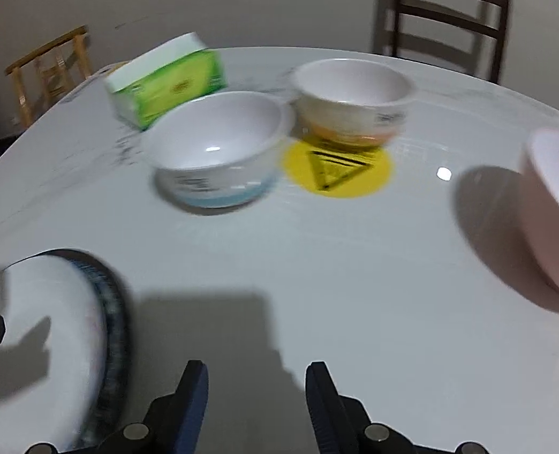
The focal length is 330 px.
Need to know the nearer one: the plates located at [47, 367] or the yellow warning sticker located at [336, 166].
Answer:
plates
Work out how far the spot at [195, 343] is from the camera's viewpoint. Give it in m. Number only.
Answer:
0.191
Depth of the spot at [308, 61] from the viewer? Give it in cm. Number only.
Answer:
47.4
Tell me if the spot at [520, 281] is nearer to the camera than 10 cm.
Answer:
Nope
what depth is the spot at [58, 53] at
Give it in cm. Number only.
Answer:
102.9
